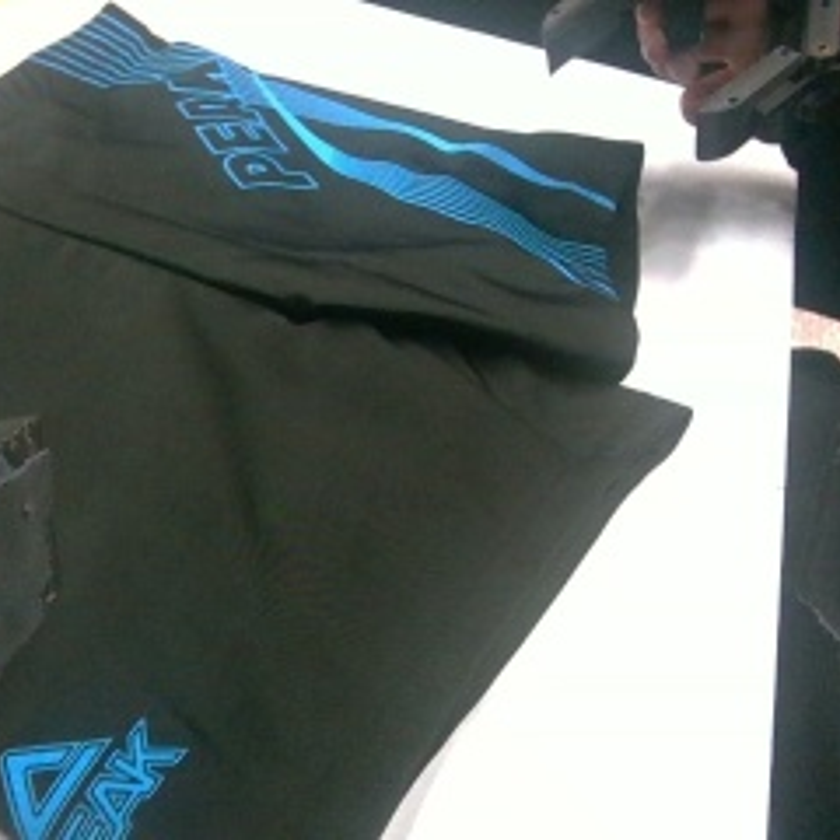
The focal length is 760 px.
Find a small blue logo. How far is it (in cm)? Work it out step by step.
Pixel: (75, 792)
Endpoints: (12, 807), (162, 771)
Size in the image = √((162 − 12)² + (807 − 771)²) = 154 px
Real size ≈ 2.7 cm
Depth = focal length × real size / size in the image = 760 × 2.7 / 154 = 13.3 cm
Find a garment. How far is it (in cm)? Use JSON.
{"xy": [288, 281], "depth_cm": 26.5}
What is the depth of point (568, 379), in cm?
25.8
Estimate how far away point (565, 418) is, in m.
0.245
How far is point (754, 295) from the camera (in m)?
0.333
